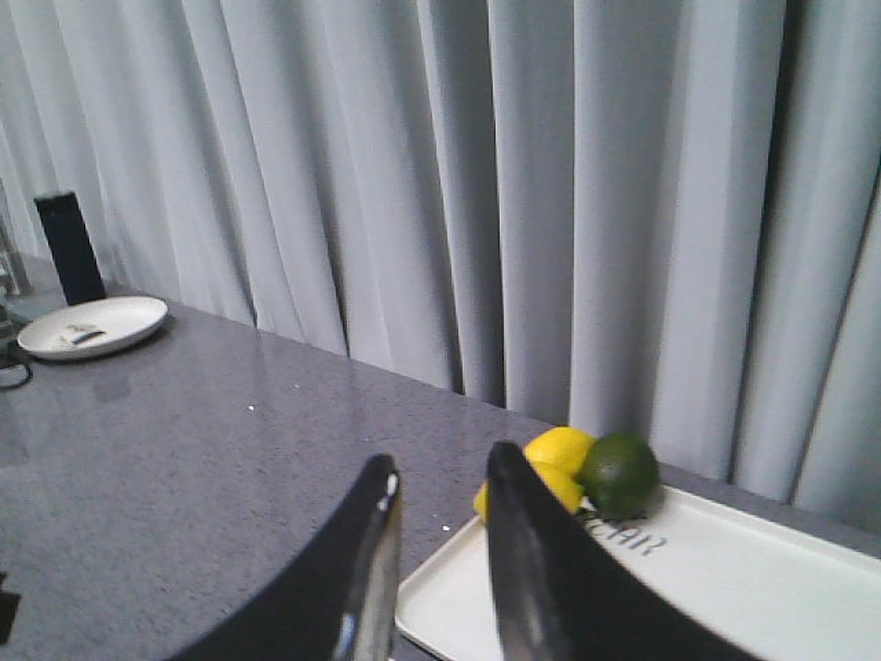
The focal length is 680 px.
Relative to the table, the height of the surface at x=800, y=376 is 0.120 meters.
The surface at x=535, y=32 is 0.400 meters above the table.
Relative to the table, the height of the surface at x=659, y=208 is 0.240 meters.
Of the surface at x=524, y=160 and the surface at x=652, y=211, the surface at x=524, y=160 is higher.
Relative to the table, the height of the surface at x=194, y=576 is 0.000 meters.
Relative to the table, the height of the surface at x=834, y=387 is 0.115 meters.
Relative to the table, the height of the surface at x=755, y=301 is 0.171 meters.
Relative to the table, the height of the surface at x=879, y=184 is 0.280 meters.
